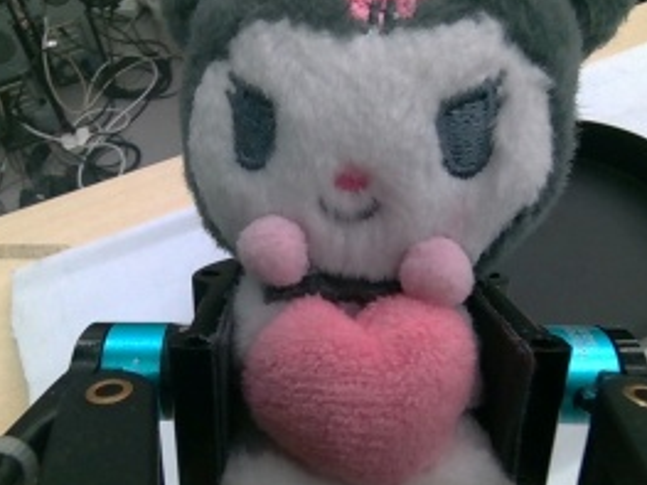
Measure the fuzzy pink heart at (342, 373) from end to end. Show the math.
Real span ≈ 2.9 cm
Endpoints: (258, 341), (457, 418)
Span in the image = √((457 − 258)² + (418 − 341)²) = 213 px
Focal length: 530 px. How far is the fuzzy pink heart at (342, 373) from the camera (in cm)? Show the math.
Depth = focal length × real span ÷ span in the image = 530 × 2.9 ÷ 213 = 7.2 cm
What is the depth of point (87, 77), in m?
1.532
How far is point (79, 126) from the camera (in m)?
1.418
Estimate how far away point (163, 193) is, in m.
0.394
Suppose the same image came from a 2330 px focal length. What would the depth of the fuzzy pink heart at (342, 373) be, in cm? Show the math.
Depth = focal length × real span ÷ span in the image = 2330 × 2.9 ÷ 213 = 31.7 cm
